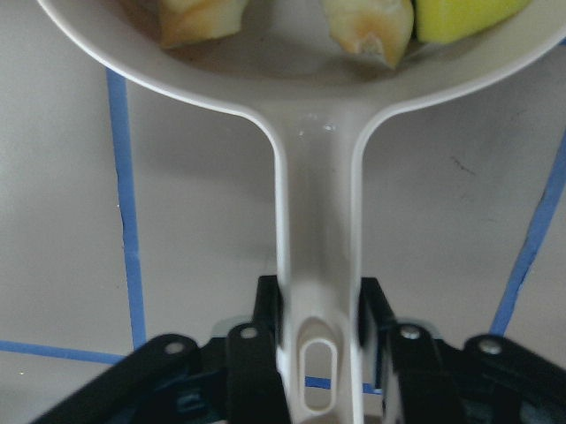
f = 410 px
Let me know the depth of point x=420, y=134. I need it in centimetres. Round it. Estimated at 21 cm.
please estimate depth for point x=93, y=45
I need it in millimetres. It's 134 mm away.
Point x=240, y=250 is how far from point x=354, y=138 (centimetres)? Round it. The distance is about 12 cm.
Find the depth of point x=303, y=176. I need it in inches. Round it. The camera is 6 in from point x=303, y=176.
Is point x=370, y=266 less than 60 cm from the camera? Yes
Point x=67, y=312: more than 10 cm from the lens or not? Yes
